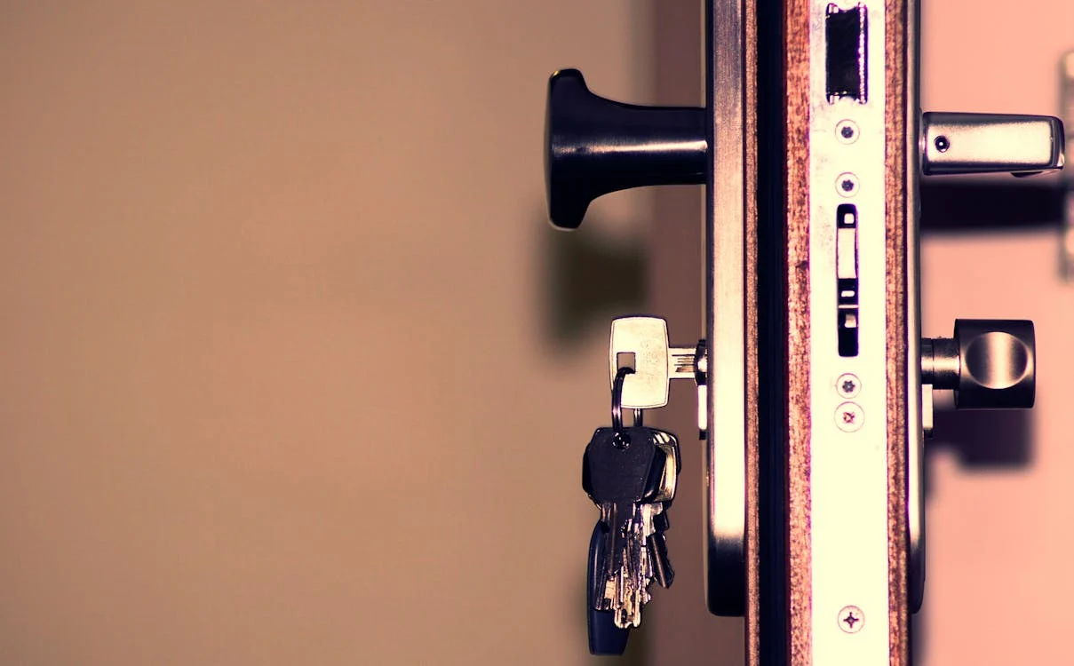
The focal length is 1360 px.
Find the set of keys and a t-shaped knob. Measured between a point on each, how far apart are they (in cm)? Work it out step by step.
Set of keys: pixel (631, 485), depth ~ 39.9 cm
T-shaped knob: pixel (613, 147), depth ~ 39.8 cm
Offset in the image plane ~ 9.9 cm
Depth offset = 39.9 - 39.8 = 0.1 cm
Distance = sqrt(offset in the image plane**2 + depth offset**2) = sqrt(9.9**2 + 0.1**2) = 9.9 cm
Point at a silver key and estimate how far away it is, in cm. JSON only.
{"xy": [647, 360], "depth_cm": 41.0}
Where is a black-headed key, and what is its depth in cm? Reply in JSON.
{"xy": [627, 515], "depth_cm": 39.8}
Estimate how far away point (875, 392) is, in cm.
33.0
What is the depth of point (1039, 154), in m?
0.377
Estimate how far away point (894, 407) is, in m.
0.330
